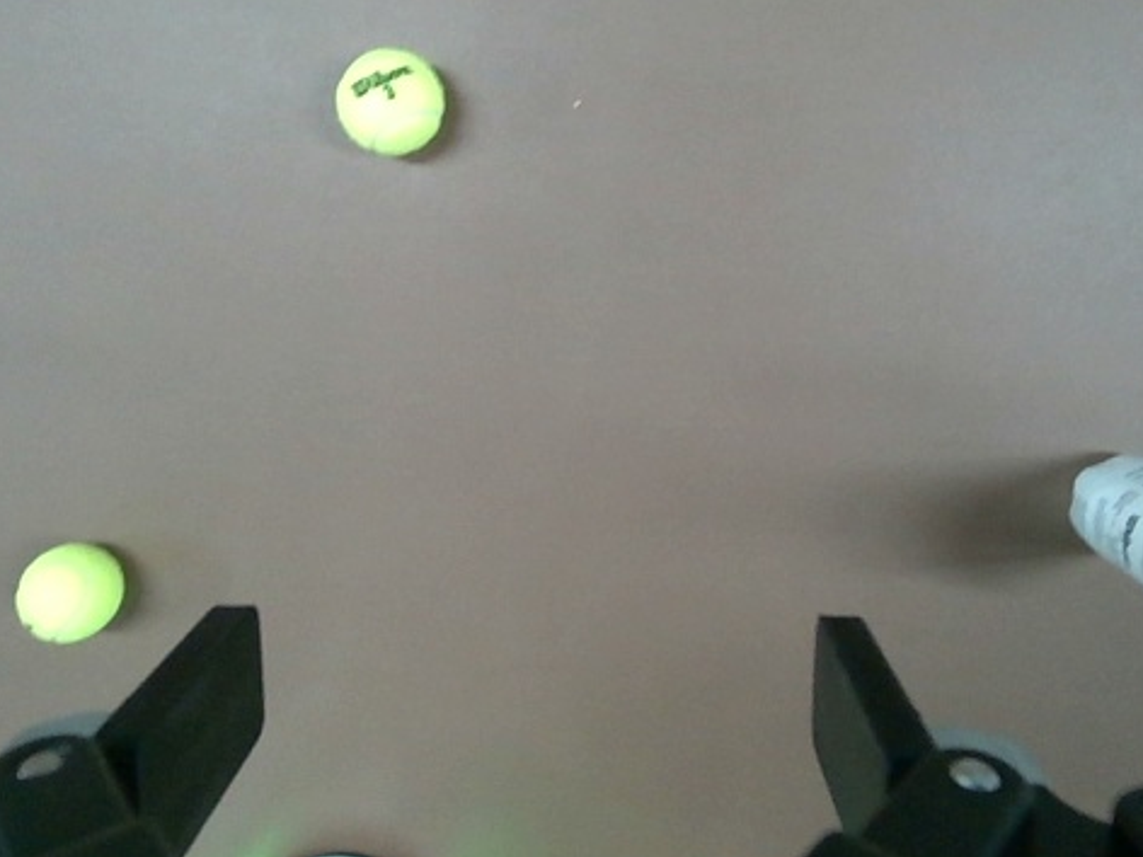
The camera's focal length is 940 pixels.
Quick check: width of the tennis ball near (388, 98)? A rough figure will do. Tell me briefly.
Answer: The tennis ball near (388, 98) is roughly 7 cm across.
